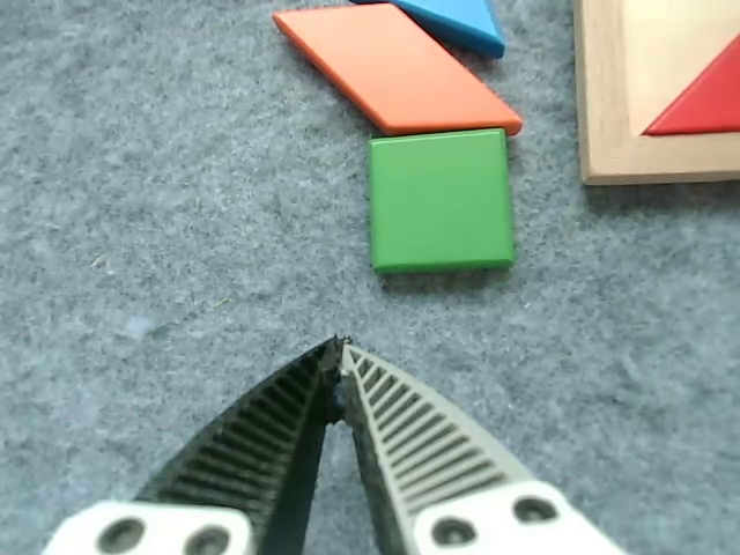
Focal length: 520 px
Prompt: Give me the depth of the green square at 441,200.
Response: 5.1 inches from the camera.

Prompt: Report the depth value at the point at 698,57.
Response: Roughly 5.1 inches from the viewpoint.

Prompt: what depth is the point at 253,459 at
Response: It's 3.6 inches away.

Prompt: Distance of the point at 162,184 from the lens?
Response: 6.0 inches from the camera.

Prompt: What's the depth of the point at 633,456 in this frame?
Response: About 4.9 inches.

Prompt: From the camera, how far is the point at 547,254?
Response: Roughly 5.3 inches.

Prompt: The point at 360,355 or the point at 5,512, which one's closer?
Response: The point at 360,355 is the nearer one.

